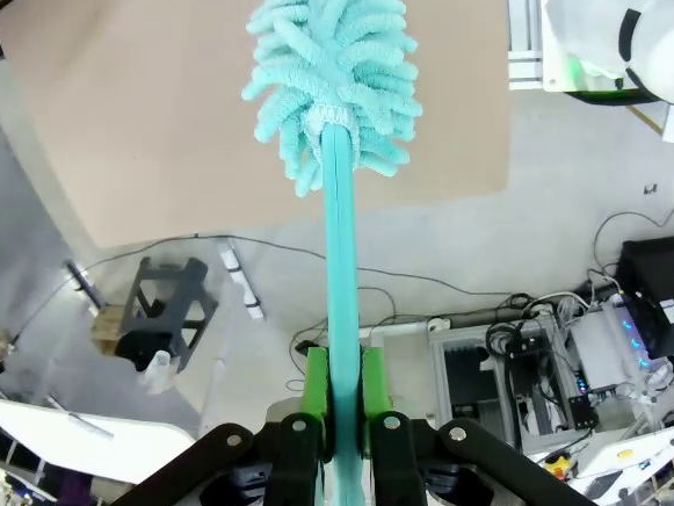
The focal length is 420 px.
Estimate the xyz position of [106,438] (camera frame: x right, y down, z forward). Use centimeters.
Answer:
(-74.9, 60.1, 113.3)

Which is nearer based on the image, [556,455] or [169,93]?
[169,93]

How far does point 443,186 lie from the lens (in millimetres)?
500

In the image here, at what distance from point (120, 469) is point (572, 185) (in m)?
2.08

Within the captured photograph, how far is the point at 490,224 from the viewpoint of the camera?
156.2cm

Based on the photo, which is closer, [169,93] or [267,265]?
[169,93]

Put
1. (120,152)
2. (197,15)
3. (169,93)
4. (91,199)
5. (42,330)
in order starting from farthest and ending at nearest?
(42,330) > (91,199) > (120,152) > (169,93) > (197,15)

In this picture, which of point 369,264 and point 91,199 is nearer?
point 91,199

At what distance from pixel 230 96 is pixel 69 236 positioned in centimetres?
180.4

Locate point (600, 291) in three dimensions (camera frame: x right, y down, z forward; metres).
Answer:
(1.264, 0.187, 1.745)

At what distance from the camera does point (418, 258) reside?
5.601 feet

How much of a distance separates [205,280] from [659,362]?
216.4cm

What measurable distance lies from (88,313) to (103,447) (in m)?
1.16

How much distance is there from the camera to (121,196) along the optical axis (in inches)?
20.71

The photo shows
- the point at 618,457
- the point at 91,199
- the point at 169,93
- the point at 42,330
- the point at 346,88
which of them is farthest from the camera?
the point at 42,330

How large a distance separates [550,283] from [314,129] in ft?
6.23

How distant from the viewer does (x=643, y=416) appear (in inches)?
51.48

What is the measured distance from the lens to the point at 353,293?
13.1cm

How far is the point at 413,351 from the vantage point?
2.04 metres

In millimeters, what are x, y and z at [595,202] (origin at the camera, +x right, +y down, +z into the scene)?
(1026, -200, 1448)

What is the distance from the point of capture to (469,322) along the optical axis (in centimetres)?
193.5

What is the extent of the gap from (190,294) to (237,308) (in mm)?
326

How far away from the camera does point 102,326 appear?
1999 mm
